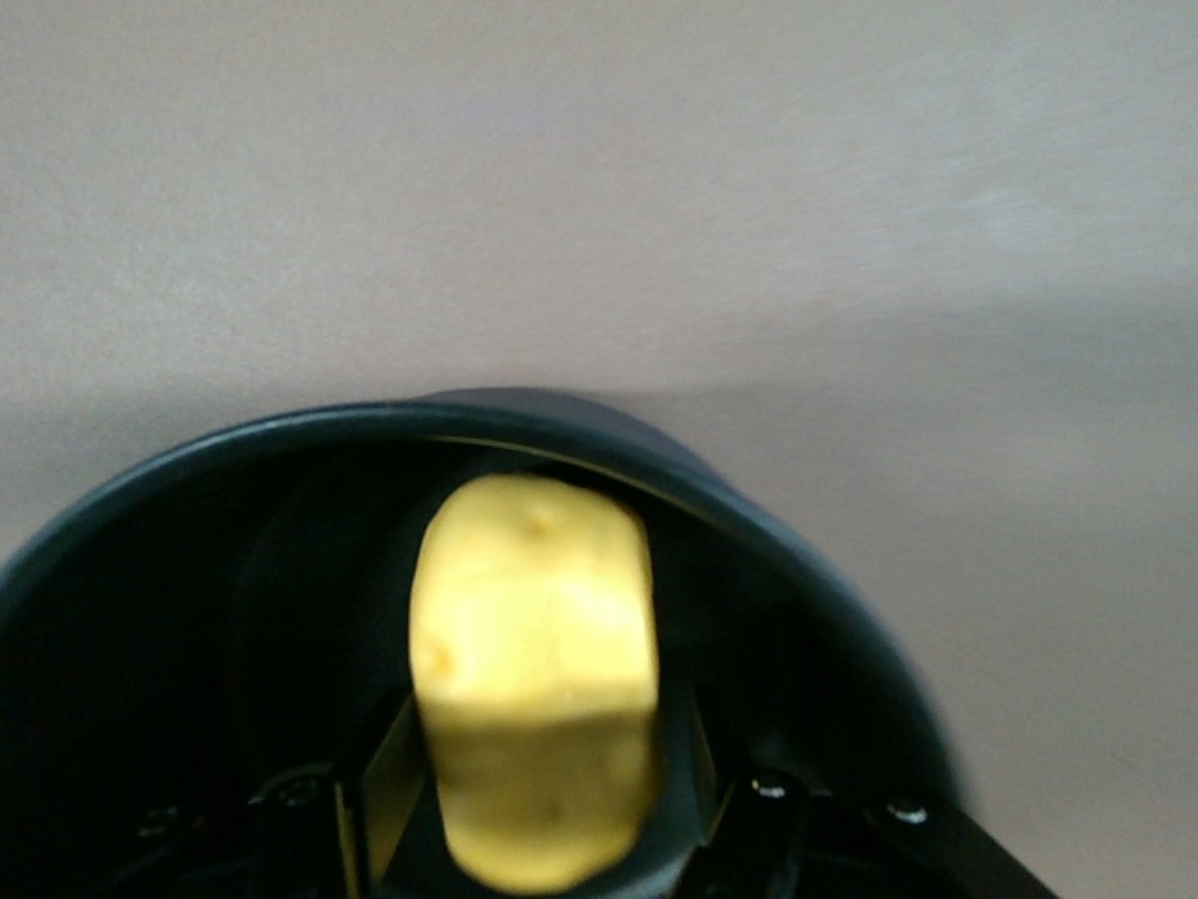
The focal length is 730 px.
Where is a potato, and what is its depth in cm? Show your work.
Location: (536, 677)
Endpoints: (412, 691), (659, 675)
Span in pixels = sqrt((659 - 412)^2 + (691 - 675)^2) = 248 px
Actual span: about 5.0 cm
Depth = focal length * actual span / span in pixels = 730 * 5.0 / 248 = 14.7 cm
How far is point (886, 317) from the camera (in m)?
0.179
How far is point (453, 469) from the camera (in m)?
0.185
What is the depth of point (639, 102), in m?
0.172
